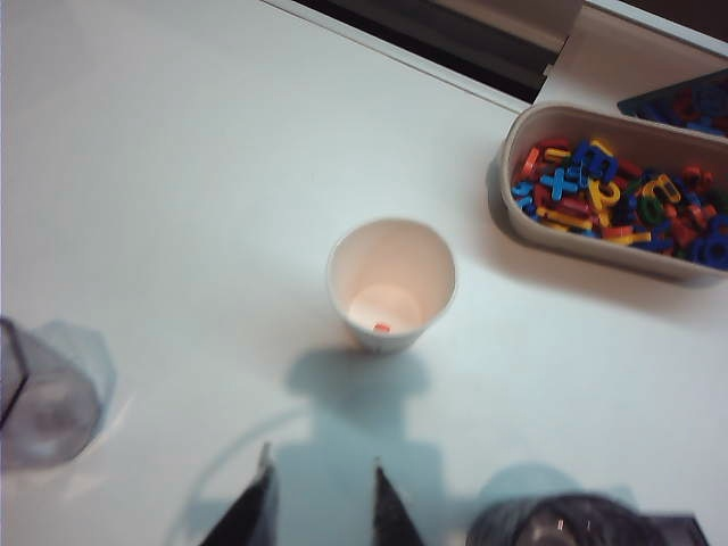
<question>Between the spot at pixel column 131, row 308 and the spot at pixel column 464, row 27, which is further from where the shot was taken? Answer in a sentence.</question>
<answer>I think the spot at pixel column 464, row 27.</answer>
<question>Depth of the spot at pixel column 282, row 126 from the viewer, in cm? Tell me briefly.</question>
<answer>42.1 centimetres.</answer>
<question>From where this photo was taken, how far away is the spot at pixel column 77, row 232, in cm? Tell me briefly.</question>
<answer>37.8 centimetres.</answer>
